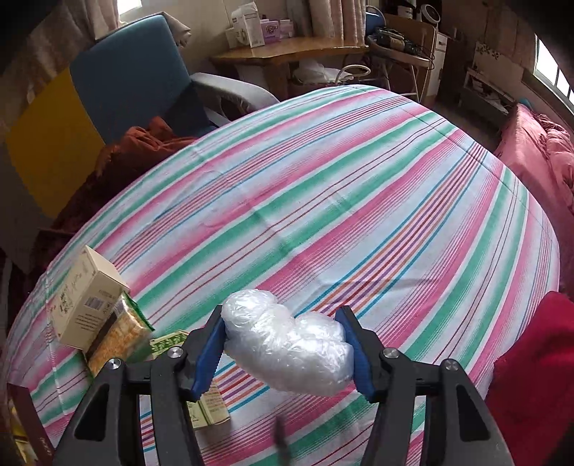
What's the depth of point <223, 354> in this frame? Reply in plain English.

Estimated at 154 mm.

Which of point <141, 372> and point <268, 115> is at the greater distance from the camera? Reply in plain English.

Point <268, 115>.

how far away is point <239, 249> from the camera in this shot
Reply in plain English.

That's 196 mm.

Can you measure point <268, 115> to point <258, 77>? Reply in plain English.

It's about 587 mm.

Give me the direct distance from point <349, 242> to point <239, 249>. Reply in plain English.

Estimated: 98 mm.

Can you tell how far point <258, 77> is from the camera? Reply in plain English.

Maybe 668 mm.

